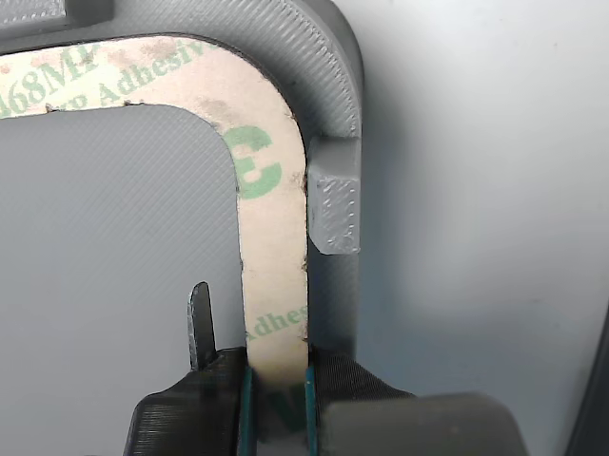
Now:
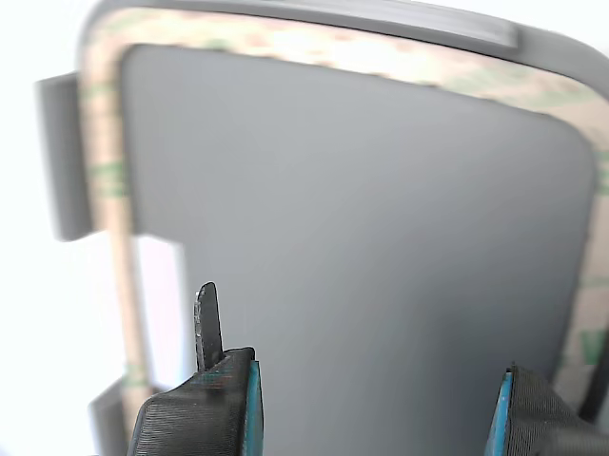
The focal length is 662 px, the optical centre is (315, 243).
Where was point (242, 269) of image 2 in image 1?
out of view
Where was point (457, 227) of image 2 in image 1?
[88, 276]
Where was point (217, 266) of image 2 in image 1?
out of view
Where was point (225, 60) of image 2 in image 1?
out of view
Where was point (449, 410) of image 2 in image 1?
out of view
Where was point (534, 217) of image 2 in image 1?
[172, 242]
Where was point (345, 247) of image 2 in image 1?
out of view
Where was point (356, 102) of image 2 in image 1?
out of view
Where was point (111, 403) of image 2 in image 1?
out of view
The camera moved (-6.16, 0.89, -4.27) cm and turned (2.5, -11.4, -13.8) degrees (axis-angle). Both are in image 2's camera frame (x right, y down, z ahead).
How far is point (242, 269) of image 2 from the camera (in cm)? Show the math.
Match in image 1: out of view, so can't triangulate
Estimated depth ≈ 21.2 cm
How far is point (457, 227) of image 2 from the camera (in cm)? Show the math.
Match in image 1: (88, 276)
Lens distortion: too large to triangulate
Estimated depth ≈ 18.0 cm
